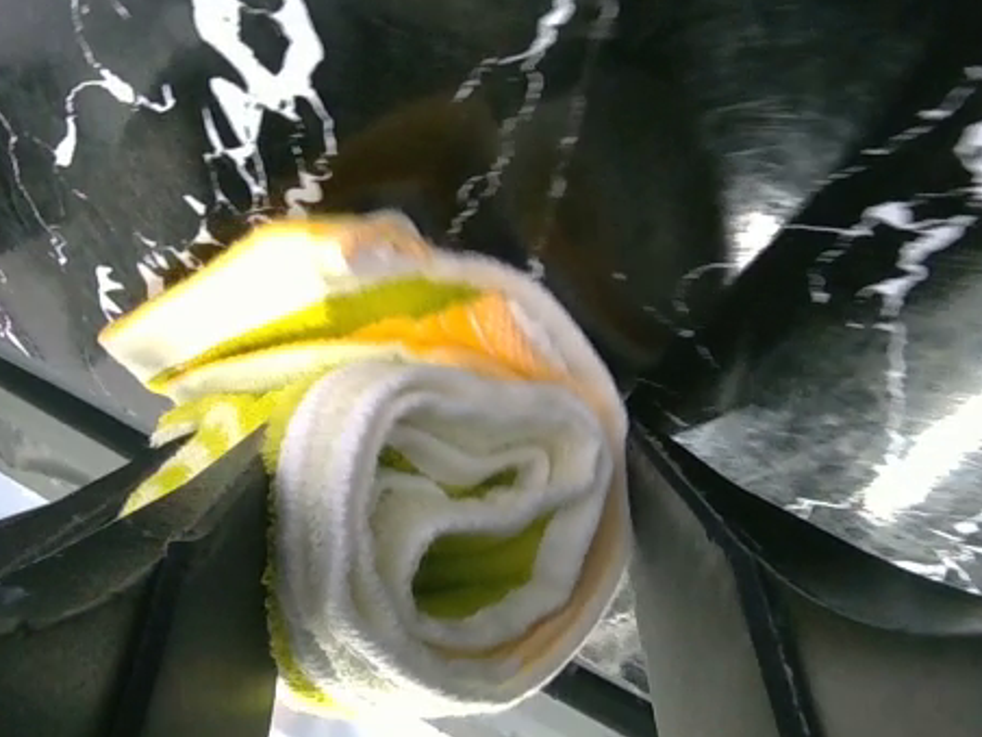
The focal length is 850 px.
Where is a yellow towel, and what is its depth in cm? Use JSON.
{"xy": [442, 418], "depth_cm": 12.3}
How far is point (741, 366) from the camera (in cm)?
12.4
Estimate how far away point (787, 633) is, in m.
0.070
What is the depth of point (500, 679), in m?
0.124
